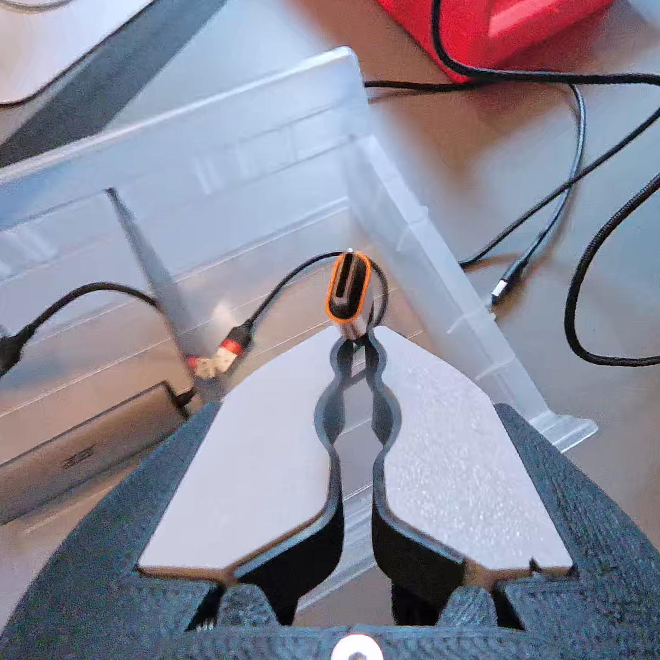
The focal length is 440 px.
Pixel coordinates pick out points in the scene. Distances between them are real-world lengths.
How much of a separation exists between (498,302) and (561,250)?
0.063 metres

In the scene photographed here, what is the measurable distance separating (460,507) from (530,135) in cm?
34.8

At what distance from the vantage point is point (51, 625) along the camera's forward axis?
0.057 m

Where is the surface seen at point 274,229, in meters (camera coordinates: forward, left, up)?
(0.314, 0.036, 0.067)

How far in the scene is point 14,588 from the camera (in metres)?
0.232

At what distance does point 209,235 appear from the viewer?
0.298m

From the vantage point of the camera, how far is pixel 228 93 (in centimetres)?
22.4

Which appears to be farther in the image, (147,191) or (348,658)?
(147,191)

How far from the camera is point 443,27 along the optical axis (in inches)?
12.94

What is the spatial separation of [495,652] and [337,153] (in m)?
0.282

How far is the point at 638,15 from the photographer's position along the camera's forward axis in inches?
14.89

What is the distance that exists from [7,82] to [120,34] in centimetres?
8.9

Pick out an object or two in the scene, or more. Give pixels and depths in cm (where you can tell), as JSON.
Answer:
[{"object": "red-collared plug", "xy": [227, 352], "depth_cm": 27.6}, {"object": "grey hub", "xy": [73, 454], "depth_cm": 24.0}, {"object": "braided cable", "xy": [601, 239]}, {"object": "orange-rimmed USB plug", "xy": [348, 287], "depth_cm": 11.0}, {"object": "clear plastic bin", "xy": [198, 156]}]

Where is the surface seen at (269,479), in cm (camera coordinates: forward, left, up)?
(7.7, 1.0, -2.7)

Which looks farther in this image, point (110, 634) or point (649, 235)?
point (649, 235)

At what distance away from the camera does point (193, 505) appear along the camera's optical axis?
0.073m

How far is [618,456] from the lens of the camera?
257mm
